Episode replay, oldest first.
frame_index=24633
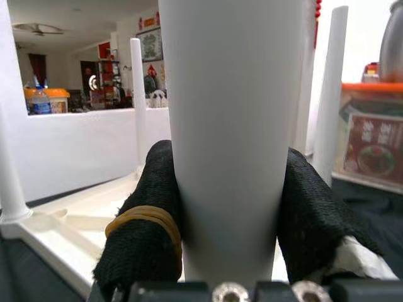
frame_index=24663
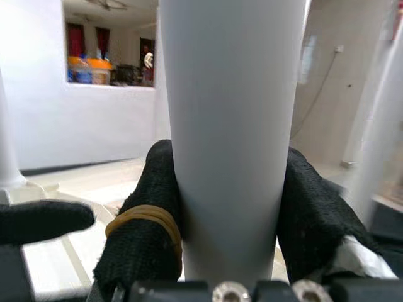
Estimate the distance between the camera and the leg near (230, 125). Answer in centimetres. 5.8
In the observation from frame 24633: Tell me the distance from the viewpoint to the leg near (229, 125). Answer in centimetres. 5.9
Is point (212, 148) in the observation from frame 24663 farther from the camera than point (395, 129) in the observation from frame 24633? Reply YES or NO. NO
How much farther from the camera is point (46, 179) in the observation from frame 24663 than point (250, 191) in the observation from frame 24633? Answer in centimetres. 41.4
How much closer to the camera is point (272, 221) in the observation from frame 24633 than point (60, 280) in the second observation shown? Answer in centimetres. 23.2
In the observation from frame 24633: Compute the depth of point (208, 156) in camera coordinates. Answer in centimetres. 6.2
